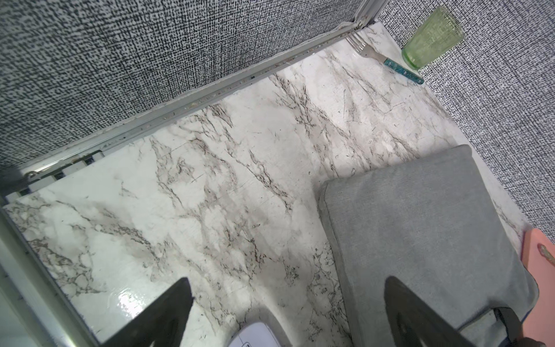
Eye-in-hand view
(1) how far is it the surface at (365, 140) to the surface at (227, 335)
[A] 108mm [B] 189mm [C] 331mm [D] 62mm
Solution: [C] 331mm
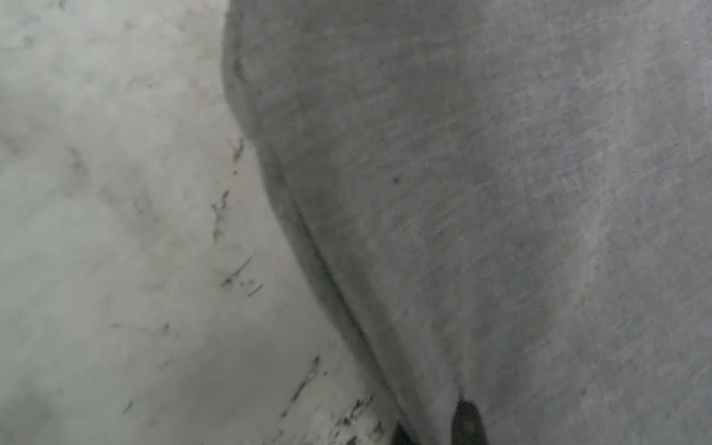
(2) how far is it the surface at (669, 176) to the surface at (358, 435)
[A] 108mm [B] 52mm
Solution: [A] 108mm
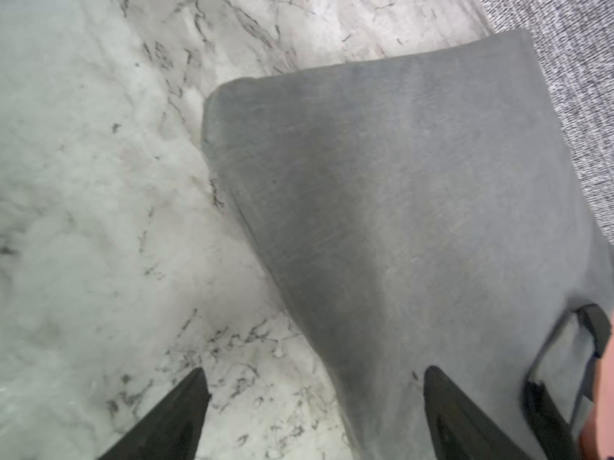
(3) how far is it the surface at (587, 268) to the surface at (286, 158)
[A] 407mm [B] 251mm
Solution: [A] 407mm
